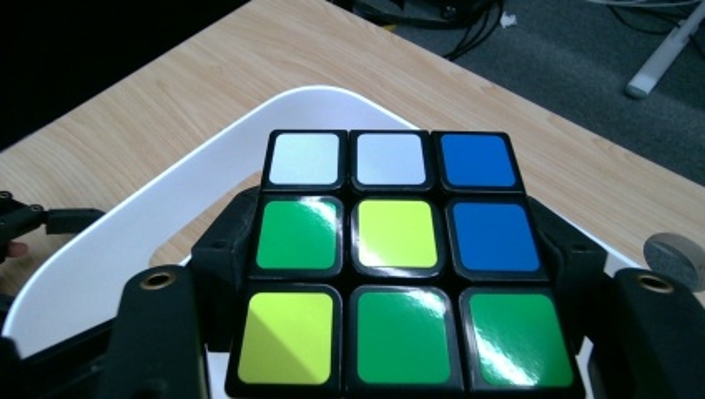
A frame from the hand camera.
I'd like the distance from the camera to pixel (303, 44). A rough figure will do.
44 cm
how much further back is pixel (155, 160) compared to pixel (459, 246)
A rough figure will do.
28 cm
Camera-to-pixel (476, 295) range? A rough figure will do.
7 cm
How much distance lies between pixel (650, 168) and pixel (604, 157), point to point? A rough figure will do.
4 cm
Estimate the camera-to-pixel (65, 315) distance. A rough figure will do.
15 cm
